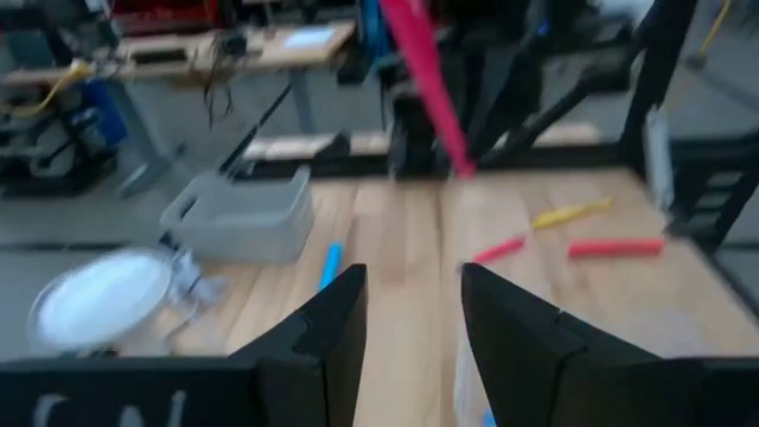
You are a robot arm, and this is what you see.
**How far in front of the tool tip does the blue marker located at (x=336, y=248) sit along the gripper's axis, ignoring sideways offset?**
Roughly 0.403 metres

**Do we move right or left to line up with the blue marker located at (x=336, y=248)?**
Left

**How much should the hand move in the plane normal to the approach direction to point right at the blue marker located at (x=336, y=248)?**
0.078 metres left and 0.173 metres down

